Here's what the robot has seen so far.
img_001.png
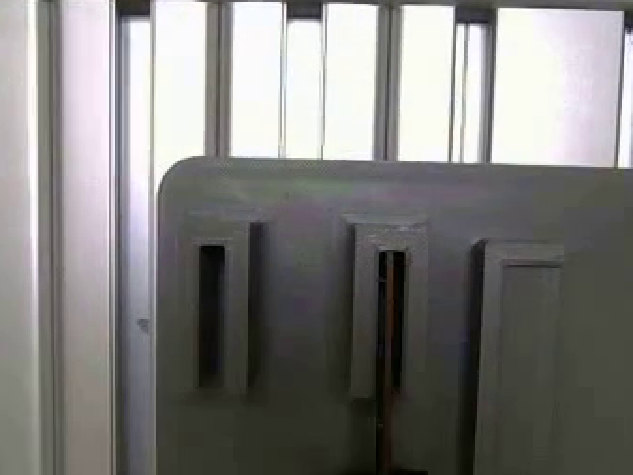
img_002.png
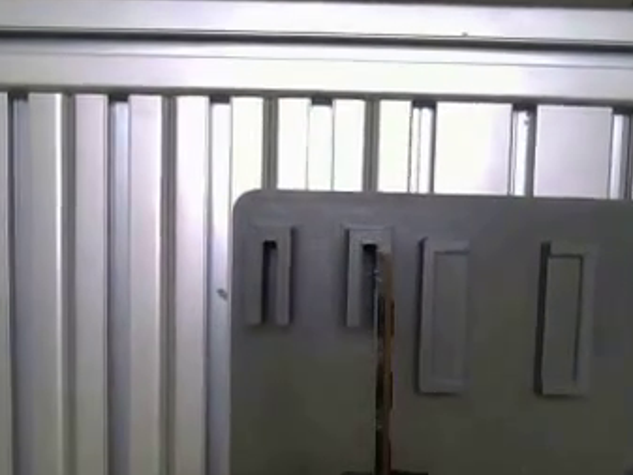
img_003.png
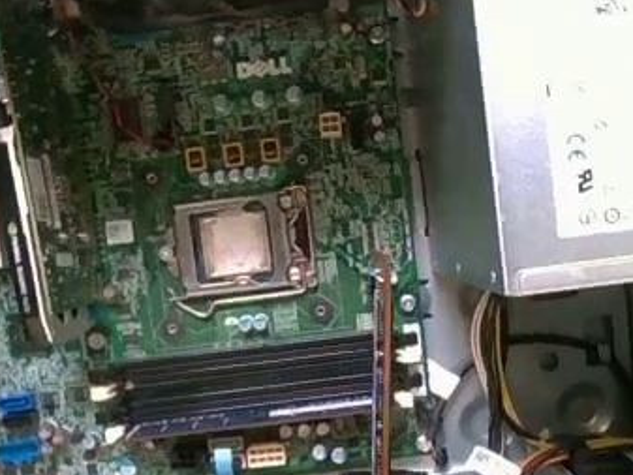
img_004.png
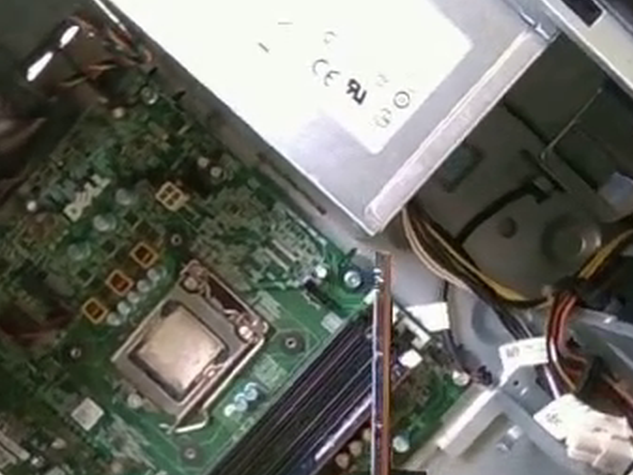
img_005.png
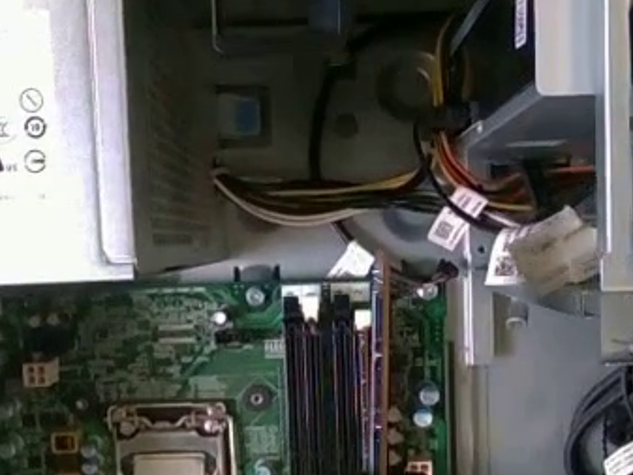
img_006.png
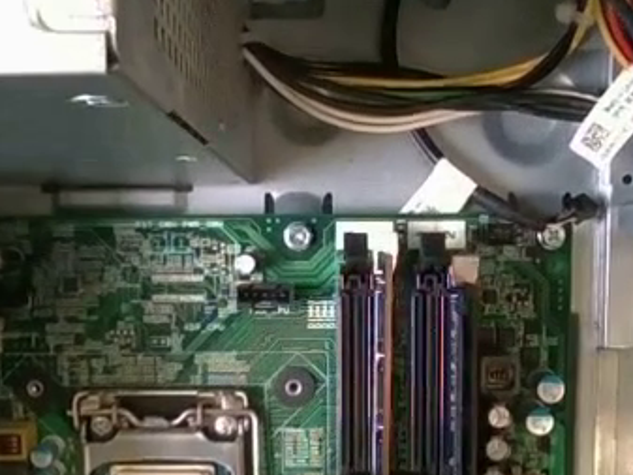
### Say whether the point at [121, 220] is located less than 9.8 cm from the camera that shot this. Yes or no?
No

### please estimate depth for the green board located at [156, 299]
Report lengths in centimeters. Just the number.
21.3

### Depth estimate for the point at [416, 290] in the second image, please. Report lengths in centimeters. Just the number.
28.4

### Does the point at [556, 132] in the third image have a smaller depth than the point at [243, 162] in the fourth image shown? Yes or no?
Yes

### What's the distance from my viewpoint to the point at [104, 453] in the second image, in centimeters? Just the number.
29.6

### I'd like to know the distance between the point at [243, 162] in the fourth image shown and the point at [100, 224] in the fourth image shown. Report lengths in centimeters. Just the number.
7.4

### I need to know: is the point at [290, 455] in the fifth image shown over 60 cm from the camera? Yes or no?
No

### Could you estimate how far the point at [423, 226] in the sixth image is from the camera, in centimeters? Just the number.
21.3

